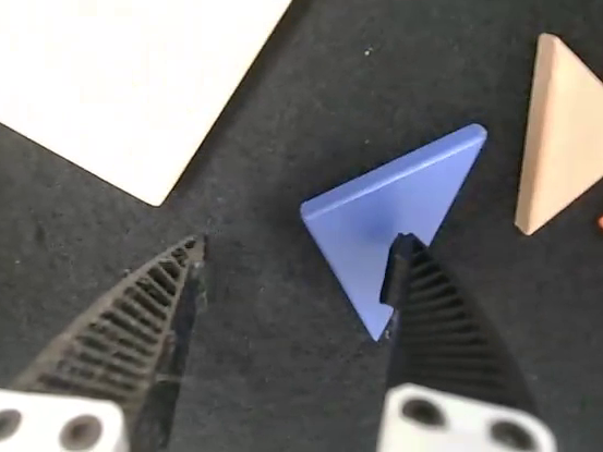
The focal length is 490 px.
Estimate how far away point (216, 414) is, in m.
0.162
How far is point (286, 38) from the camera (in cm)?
11.1
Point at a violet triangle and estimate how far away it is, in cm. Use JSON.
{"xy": [386, 219], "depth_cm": 12.6}
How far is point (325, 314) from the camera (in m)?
0.144
